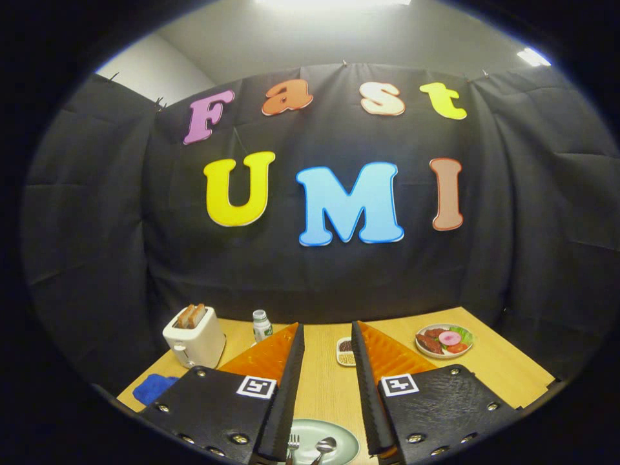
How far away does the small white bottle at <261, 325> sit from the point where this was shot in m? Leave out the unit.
0.446

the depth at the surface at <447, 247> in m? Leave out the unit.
0.617

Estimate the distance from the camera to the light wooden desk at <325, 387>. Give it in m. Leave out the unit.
0.375

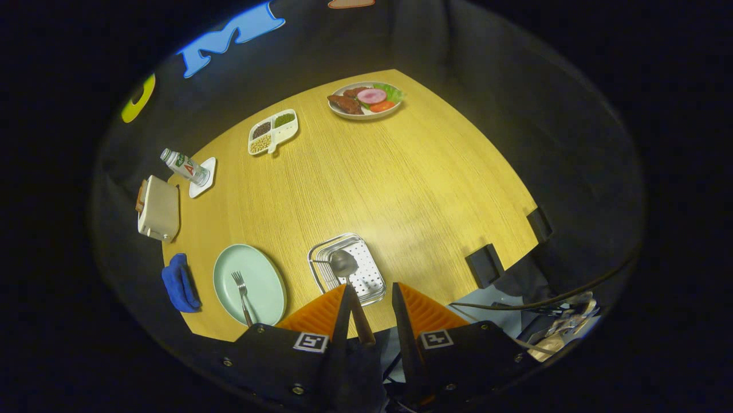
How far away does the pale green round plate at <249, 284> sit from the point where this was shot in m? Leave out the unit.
0.288

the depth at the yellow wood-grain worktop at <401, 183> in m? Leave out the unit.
0.336

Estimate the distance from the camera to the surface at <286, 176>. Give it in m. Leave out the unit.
0.370

